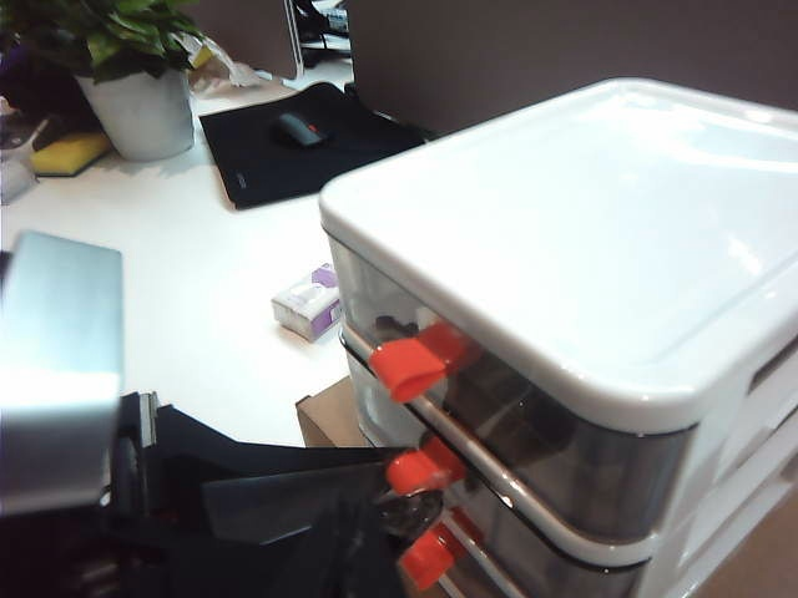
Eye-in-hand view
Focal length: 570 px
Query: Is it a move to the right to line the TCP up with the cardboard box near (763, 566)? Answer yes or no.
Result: Yes.
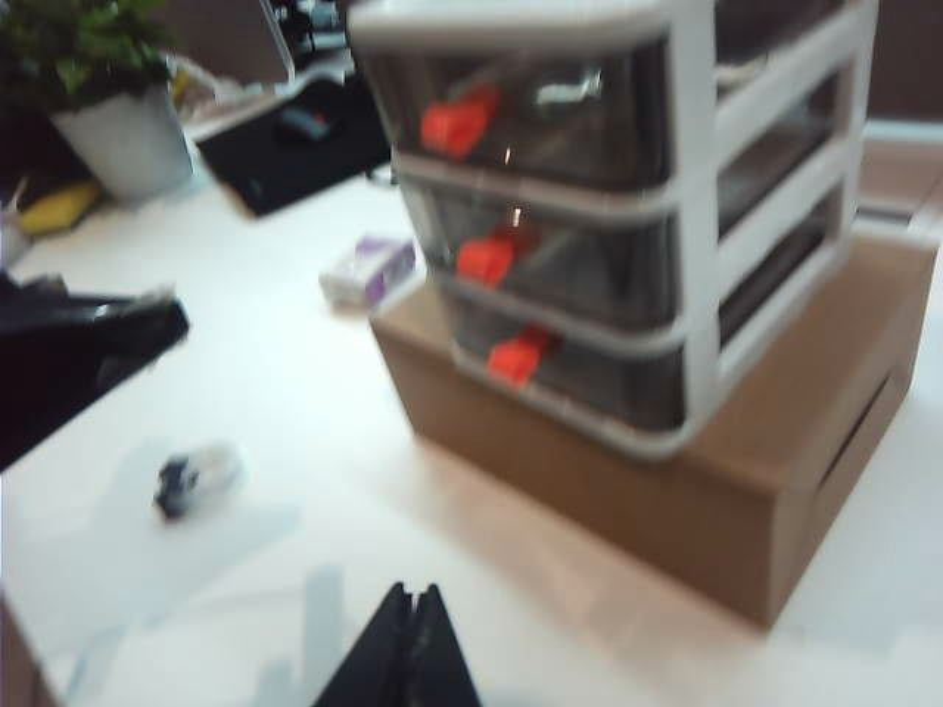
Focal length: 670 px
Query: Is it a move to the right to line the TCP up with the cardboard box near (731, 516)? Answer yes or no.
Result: Yes.
